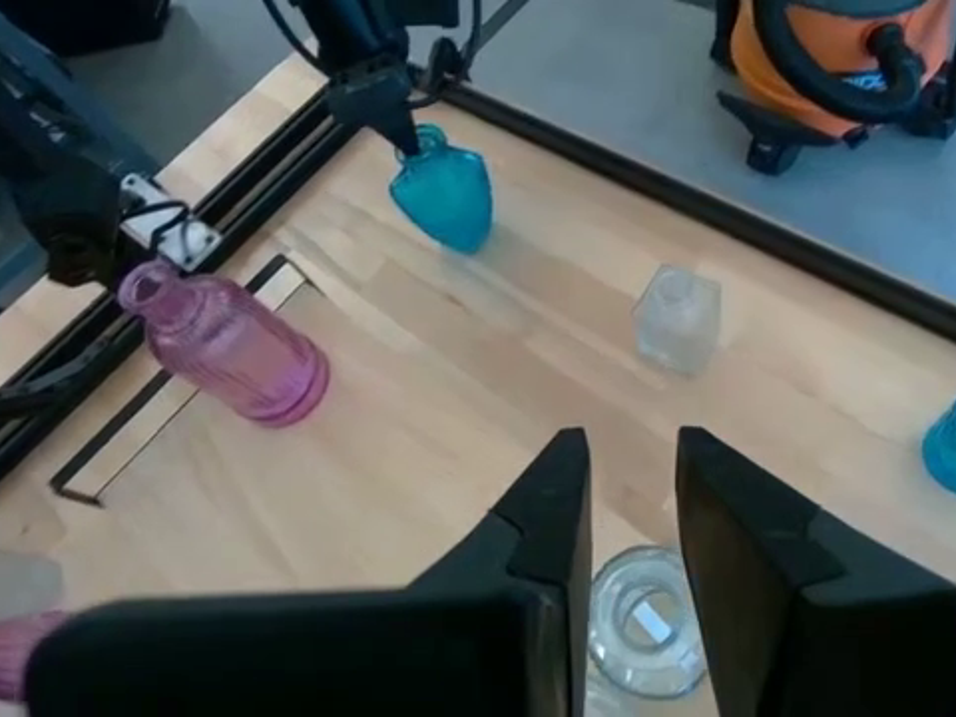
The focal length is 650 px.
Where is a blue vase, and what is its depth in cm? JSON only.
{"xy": [441, 188], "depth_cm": 57.0}
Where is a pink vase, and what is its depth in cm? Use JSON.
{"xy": [220, 339], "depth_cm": 34.5}
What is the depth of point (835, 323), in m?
0.54
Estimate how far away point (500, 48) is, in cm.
213.8
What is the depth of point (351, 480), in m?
0.56
